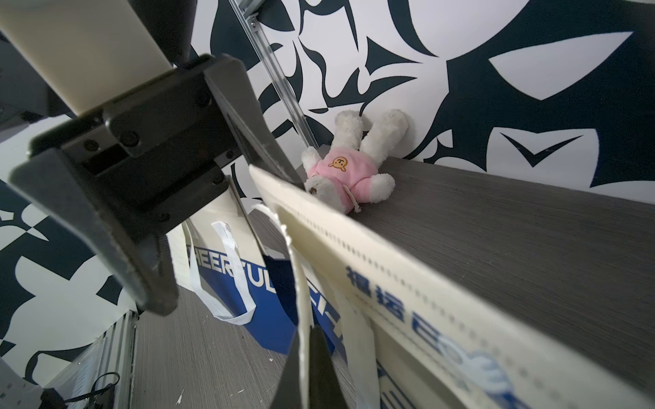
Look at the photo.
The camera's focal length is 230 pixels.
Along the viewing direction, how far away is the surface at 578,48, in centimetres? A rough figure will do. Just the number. 24
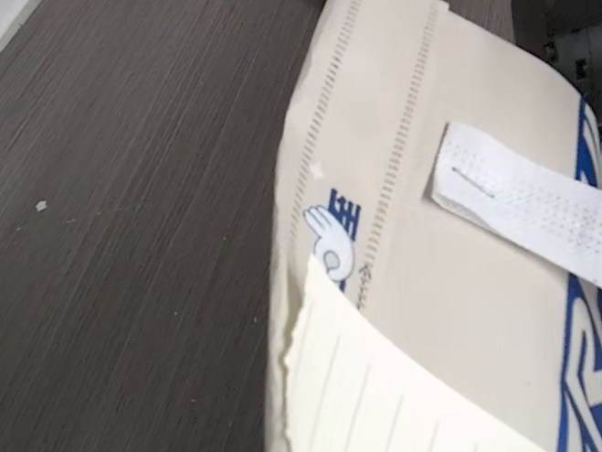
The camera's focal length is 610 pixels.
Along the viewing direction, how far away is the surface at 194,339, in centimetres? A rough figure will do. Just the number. 35
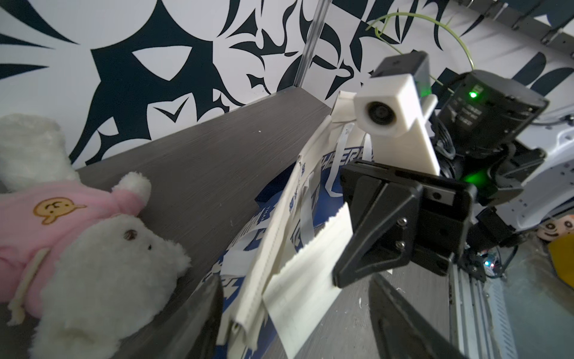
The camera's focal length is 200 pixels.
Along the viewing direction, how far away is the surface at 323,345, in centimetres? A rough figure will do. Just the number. 31
